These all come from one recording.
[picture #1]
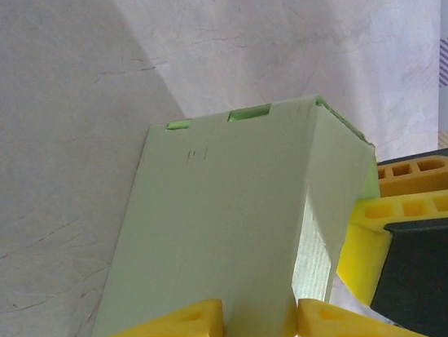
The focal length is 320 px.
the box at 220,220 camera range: 10.6 cm
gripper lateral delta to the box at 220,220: left: 1.3 cm
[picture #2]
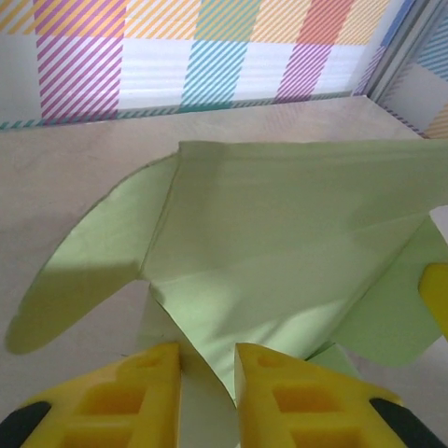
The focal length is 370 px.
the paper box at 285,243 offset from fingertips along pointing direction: 3.1 cm
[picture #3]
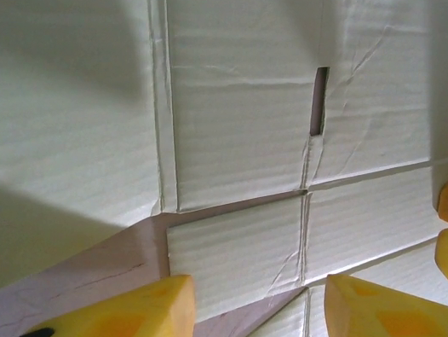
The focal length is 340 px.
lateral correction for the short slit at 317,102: right
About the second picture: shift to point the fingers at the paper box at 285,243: right: 2.4 cm, then up: 1.8 cm
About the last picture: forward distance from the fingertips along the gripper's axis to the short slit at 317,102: 2.9 cm
